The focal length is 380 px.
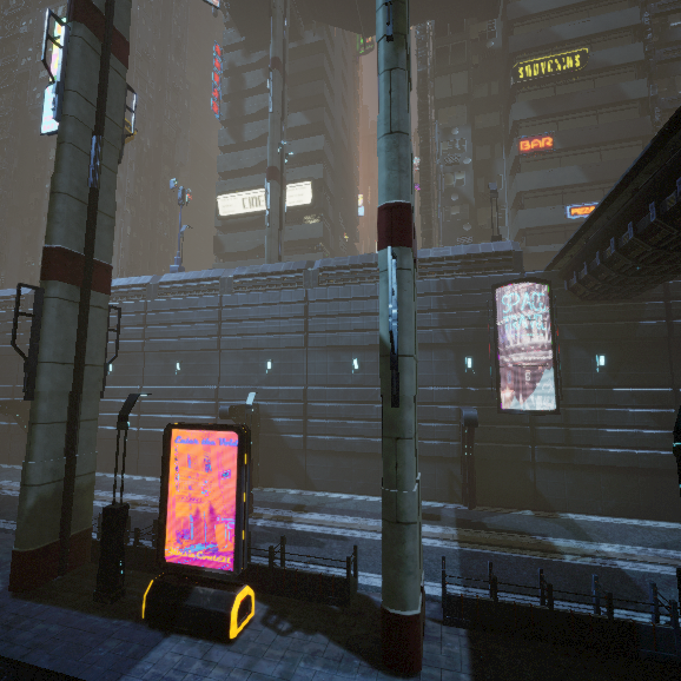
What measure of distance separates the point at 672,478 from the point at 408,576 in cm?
1667

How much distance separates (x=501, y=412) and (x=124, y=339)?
81.0 ft

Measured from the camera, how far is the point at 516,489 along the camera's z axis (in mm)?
19025

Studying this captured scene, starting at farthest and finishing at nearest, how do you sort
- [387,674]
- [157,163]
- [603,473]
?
[157,163] > [603,473] > [387,674]

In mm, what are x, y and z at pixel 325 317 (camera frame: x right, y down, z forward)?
(-924, -1362, 22727)

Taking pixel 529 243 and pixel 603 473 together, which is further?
pixel 529 243

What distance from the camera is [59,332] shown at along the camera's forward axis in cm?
1145

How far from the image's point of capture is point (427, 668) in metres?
7.96

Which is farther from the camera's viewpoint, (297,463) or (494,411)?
(297,463)

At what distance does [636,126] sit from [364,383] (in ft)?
91.8

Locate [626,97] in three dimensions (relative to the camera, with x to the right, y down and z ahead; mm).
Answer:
(21148, -18027, 28826)

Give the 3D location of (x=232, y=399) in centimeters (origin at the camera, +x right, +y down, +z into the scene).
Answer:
(-681, 376, 2347)

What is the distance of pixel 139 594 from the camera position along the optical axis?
10499 mm

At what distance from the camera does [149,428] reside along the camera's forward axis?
25.0 m

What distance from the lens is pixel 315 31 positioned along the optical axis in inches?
1479

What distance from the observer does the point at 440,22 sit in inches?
1385

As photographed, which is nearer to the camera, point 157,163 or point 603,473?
point 603,473

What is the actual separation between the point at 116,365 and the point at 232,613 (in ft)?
74.6

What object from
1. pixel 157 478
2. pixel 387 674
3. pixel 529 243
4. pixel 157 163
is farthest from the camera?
pixel 157 163

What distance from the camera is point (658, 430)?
17754mm

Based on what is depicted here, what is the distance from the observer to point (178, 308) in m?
25.3

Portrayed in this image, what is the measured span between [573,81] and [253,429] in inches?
1393

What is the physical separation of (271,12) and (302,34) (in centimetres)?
780
